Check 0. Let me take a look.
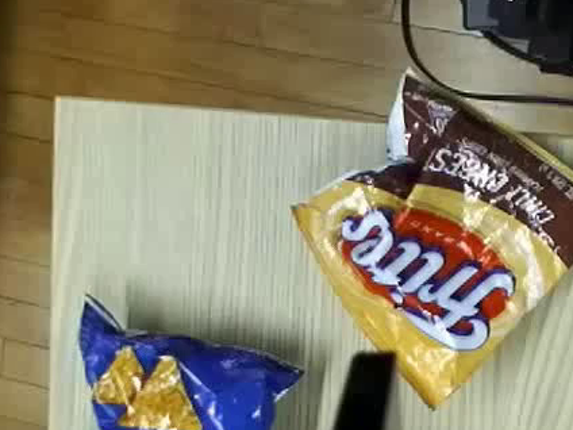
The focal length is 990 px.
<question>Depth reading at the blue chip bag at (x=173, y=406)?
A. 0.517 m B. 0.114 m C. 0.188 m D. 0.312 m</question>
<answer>A</answer>
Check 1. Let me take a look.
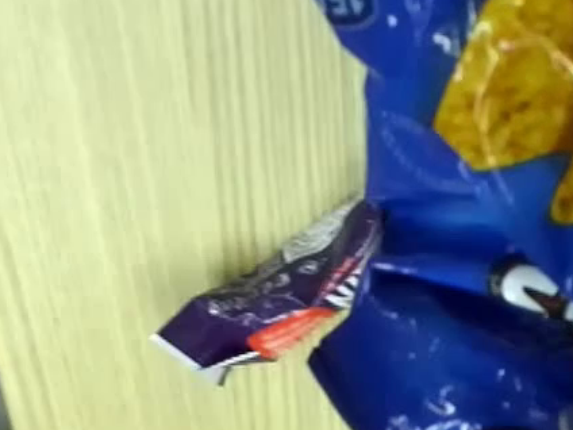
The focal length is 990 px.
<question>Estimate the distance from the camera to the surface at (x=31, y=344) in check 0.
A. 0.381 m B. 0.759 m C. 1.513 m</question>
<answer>C</answer>
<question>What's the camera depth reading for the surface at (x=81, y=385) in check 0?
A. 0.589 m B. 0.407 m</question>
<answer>A</answer>
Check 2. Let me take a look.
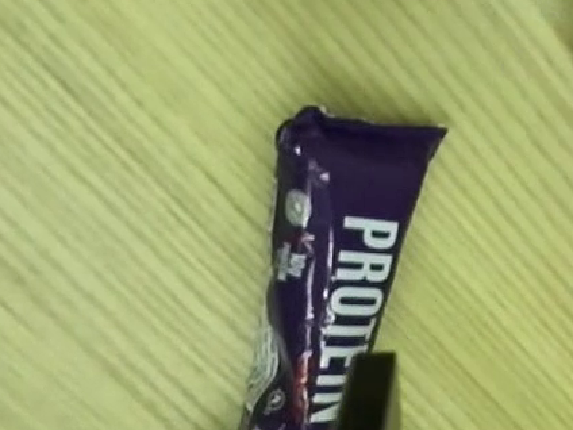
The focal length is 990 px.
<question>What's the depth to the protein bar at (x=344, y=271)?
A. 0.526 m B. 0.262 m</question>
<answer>B</answer>
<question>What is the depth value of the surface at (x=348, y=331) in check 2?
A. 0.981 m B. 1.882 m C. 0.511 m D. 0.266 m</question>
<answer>D</answer>
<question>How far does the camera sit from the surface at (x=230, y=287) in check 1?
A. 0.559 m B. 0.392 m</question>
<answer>B</answer>
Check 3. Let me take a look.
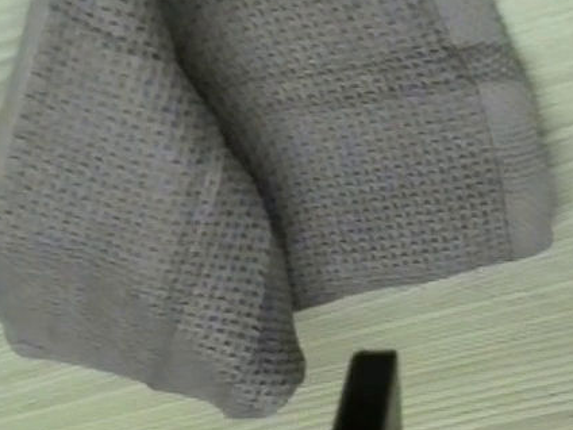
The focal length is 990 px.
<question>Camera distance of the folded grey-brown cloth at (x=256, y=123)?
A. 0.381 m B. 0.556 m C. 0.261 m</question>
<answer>A</answer>
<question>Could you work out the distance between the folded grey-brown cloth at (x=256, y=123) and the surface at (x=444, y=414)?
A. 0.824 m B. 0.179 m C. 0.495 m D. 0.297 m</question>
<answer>B</answer>
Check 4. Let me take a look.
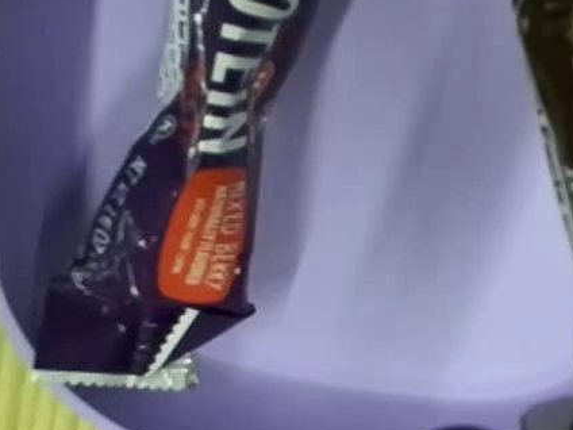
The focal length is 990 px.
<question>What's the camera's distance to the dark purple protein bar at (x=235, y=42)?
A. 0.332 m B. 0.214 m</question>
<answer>B</answer>
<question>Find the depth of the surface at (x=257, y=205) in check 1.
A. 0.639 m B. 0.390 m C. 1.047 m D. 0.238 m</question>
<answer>B</answer>
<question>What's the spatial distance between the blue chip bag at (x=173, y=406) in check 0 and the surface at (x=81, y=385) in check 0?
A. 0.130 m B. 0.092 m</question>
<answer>B</answer>
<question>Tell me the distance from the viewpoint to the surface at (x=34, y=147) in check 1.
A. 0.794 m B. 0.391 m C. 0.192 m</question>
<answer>B</answer>
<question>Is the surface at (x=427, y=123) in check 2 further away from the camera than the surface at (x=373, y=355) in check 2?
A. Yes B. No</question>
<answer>A</answer>
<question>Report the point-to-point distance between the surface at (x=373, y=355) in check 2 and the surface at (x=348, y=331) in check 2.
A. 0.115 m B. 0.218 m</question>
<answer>A</answer>
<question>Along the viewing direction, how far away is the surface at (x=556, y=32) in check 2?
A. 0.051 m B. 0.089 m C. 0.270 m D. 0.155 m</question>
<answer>C</answer>
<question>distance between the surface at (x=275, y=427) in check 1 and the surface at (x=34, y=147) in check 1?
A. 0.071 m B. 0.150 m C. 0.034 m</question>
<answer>B</answer>
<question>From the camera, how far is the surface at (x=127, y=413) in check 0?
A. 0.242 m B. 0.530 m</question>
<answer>B</answer>
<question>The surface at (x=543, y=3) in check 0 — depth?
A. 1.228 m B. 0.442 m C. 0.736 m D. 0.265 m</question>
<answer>B</answer>
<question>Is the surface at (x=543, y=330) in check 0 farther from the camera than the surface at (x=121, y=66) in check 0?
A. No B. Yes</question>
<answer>A</answer>
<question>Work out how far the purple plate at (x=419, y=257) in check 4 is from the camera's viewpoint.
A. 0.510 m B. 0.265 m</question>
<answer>B</answer>
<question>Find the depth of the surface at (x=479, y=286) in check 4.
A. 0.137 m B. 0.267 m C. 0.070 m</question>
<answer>B</answer>
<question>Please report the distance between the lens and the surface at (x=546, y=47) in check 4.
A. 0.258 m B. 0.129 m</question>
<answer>B</answer>
